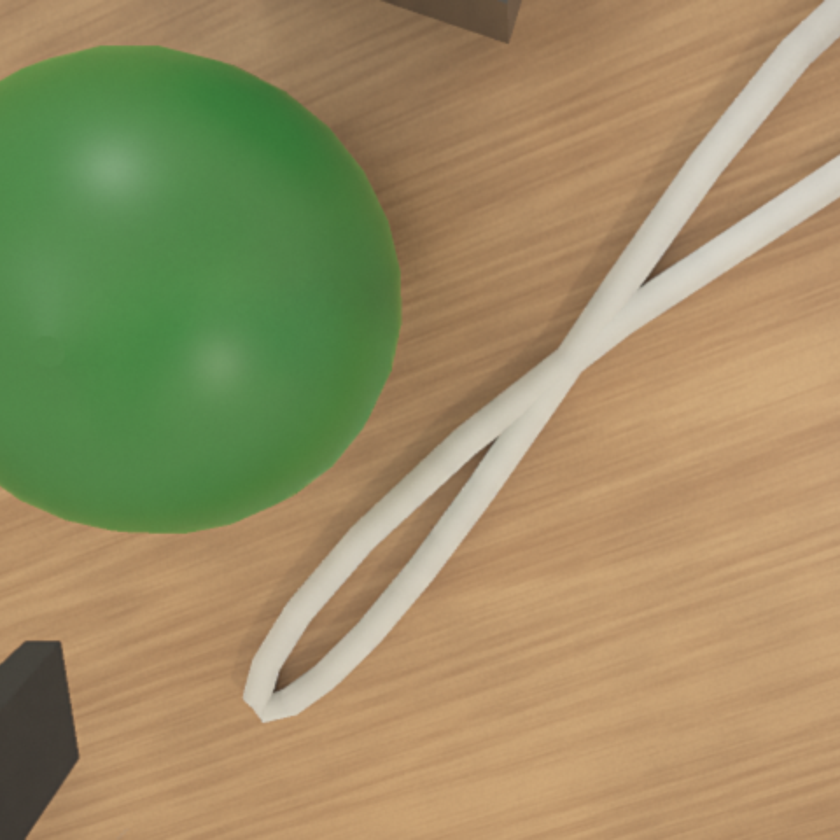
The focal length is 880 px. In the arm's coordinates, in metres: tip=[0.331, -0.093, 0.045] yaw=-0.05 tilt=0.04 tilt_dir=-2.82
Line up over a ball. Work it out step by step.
Ball: pixel (142, 289)
Spot straight below the gripper: (505, 448)
Gap right in the image ≈ -0.042 m
Gap up in the image ≈ 0.042 m
Image right, in the arm's axes = (cos(yaw), sin(yaw)) = (cos(-0.05), sin(-0.05)) = (0.999, -0.050)
Image up, in the arm's axes = (-sin(yaw), cos(yaw)) = (0.050, 0.999)
Move = gap right × image right + gap up × image up = -0.042 × (0.999, -0.050) + 0.042 × (0.050, 0.999) = (-0.040, 0.044) m
New position = tip + move = (0.331, -0.093) + (-0.040, 0.044) = (0.291, -0.049) m
Distance to move = √((-0.040)² + 0.044²) = 0.059 m
Already lined up (within 0.02 m)? 0.059 ≥ 0.02, so no
